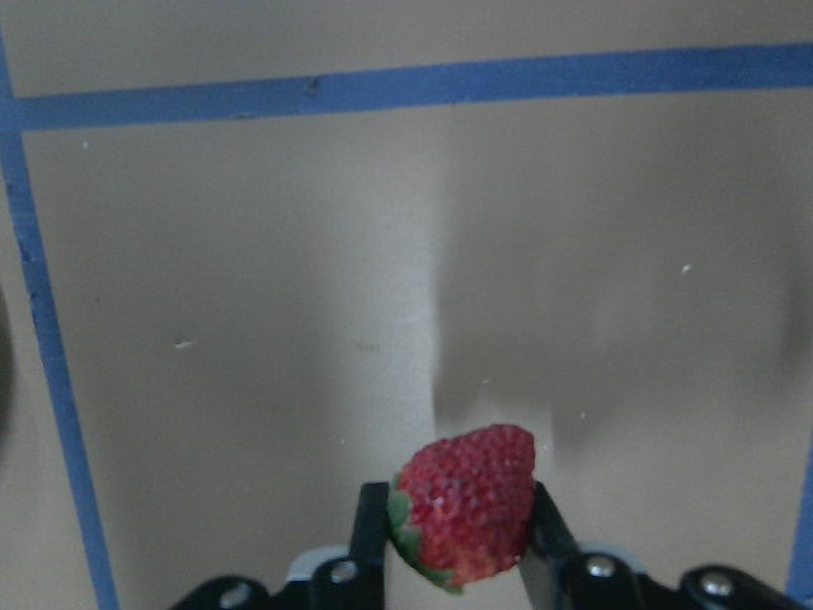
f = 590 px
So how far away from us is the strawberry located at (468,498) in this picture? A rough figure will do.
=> Approximately 13 centimeters.
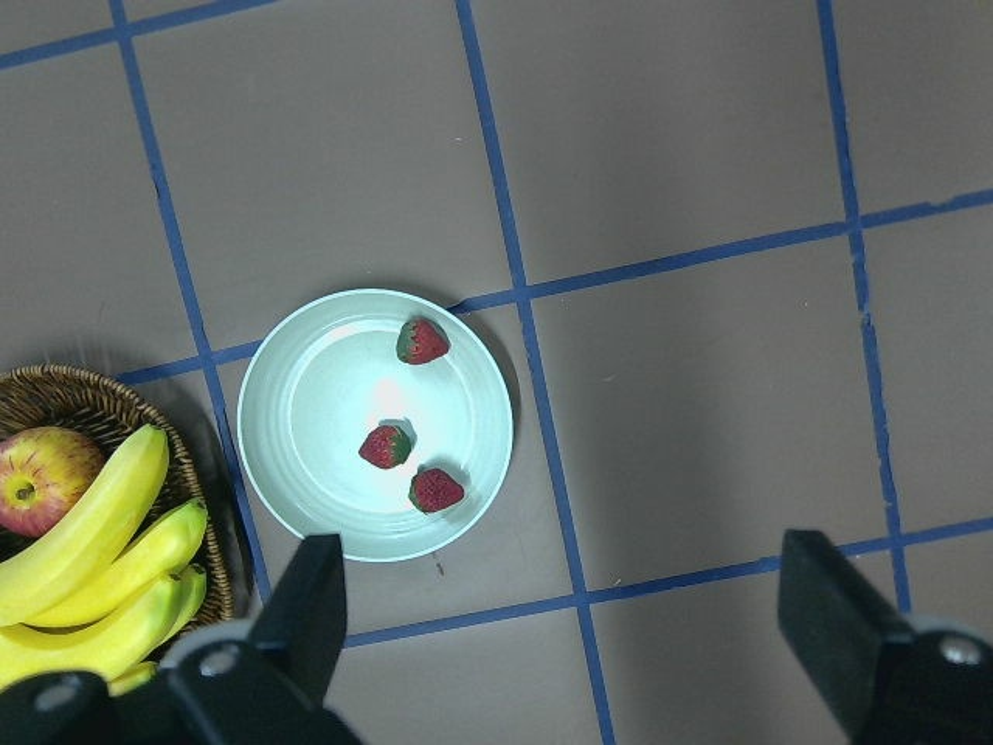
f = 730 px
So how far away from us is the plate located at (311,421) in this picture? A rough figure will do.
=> Approximately 54 centimeters.
